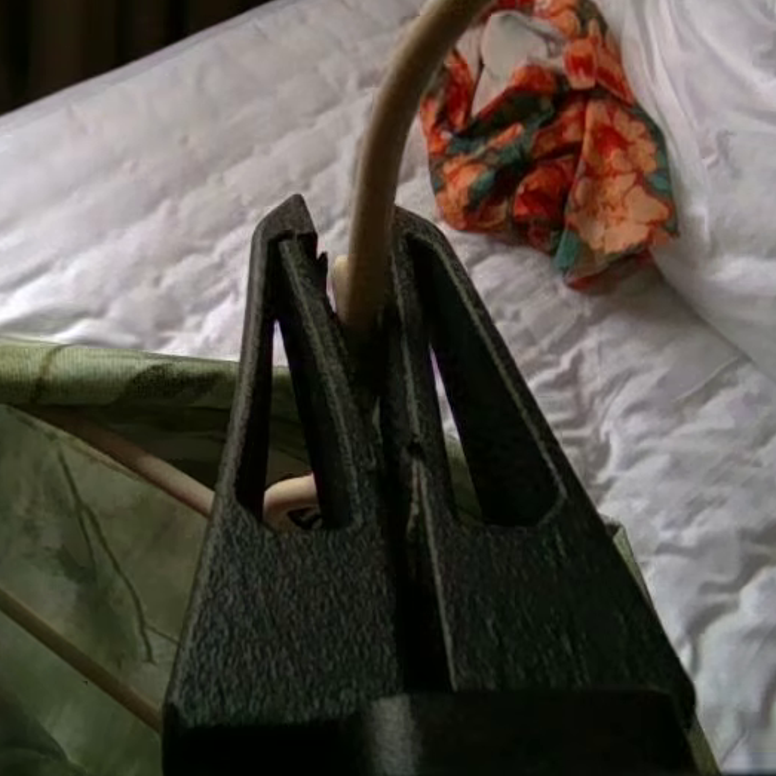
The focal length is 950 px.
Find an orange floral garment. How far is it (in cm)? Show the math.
Position in the image: (551, 174)
Endpoints: (435, 189), (631, 94)
Span in pixels = √((631 − 435)² + (189 − 94)²) = 218 px
Real span ≈ 23.1 cm
Distance from the camera = focal length × real span / span in pixels = 950 × 23.1 / 218 = 100.7 cm
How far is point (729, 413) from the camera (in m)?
0.901
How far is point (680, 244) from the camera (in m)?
0.945
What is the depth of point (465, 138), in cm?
103.7
